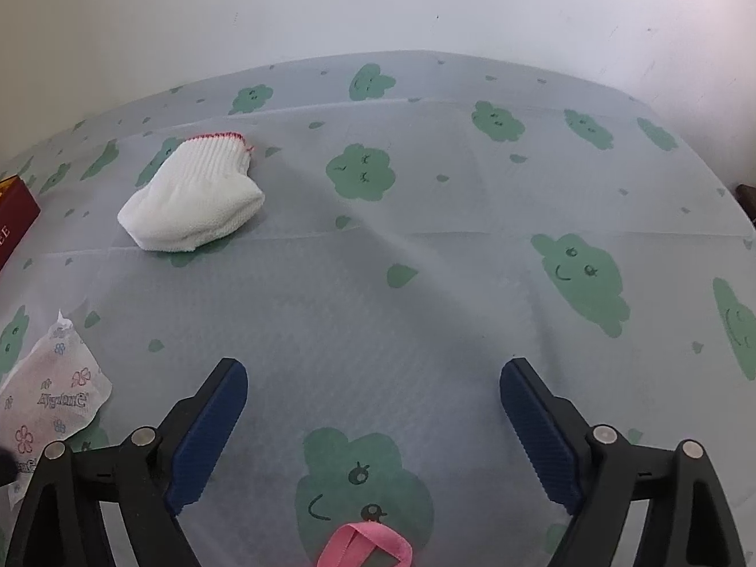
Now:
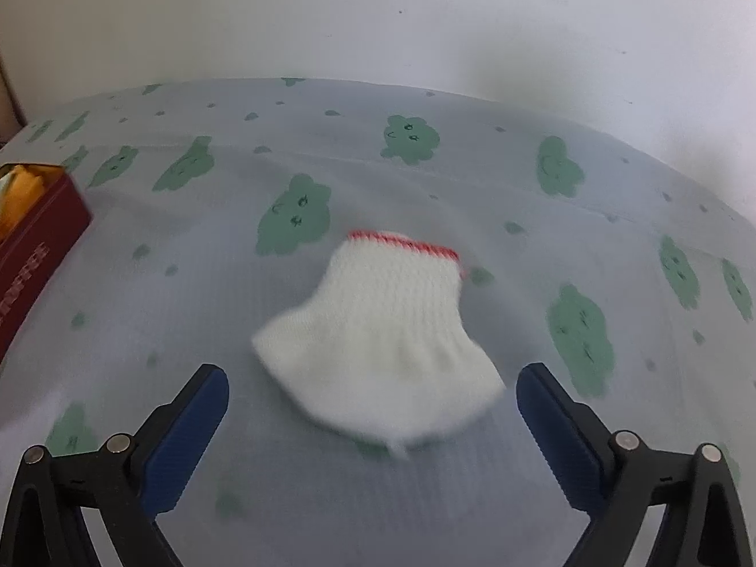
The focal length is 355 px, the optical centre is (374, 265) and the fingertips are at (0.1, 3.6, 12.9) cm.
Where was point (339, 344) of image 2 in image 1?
[153, 196]
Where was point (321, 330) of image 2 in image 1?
[147, 194]
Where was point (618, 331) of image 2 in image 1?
[403, 162]
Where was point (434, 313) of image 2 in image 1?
[210, 166]
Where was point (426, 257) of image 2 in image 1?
[211, 139]
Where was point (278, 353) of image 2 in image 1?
[127, 218]
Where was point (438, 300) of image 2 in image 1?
[217, 159]
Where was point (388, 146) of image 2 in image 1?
[233, 108]
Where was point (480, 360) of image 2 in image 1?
[240, 181]
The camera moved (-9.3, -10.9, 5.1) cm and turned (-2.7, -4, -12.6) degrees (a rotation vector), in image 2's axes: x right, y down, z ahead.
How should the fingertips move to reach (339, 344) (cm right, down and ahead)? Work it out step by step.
In image 1: (153, 196)
Lens distortion: too large to triangulate
Depth by eye ~ 13.5 cm
Right of the camera = (x - centre x) * depth / focal length = (339 - 374) * 13.5 / 355 = -1.3 cm
Down from the camera = (y - centre y) * depth / focal length = (344 - 265) * 13.5 / 355 = 3.0 cm
Offset = (right, down, depth) - fingertips = (-1.3, 3.0, 13.5) - (0.1, 3.6, 12.9) = (-1.4, -0.6, 0.6) cm
Between the fingers? maybe
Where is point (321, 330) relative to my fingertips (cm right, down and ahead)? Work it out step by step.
In image 1: (147, 194)
Lens distortion: too large to triangulate
Depth by eye ~ 13.9 cm
Right of the camera = (x - centre x) * depth / focal length = (321 - 374) * 13.9 / 355 = -2.1 cm
Down from the camera = (y - centre y) * depth / focal length = (330 - 265) * 13.9 / 355 = 2.5 cm
Offset = (right, down, depth) - fingertips = (-2.1, 2.5, 13.9) - (0.1, 3.6, 12.9) = (-2.2, -1.1, 1.0) cm
Between the fingers? maybe
